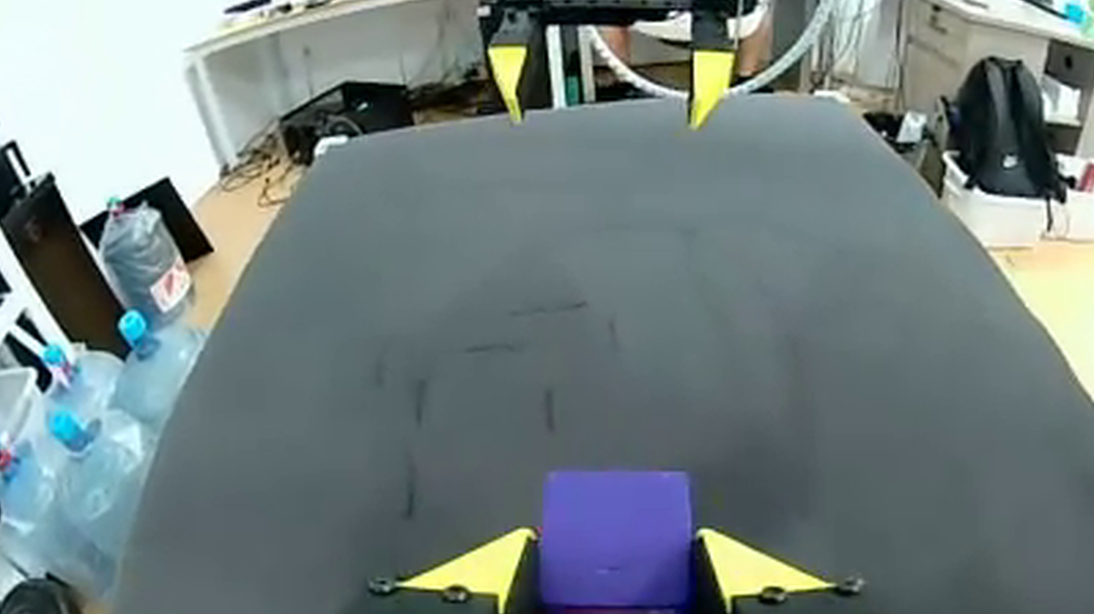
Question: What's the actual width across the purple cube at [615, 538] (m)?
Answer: 0.028 meters.

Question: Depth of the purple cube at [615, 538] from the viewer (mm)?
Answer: 103 millimeters.

